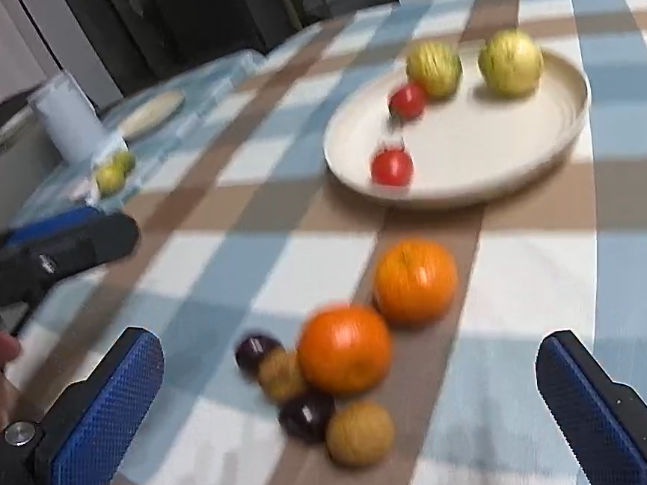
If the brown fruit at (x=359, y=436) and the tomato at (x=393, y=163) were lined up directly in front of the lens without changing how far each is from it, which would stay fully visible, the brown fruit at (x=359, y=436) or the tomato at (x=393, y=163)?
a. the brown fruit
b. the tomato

a

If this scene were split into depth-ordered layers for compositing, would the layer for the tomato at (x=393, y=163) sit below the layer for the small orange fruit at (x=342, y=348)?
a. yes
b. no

a

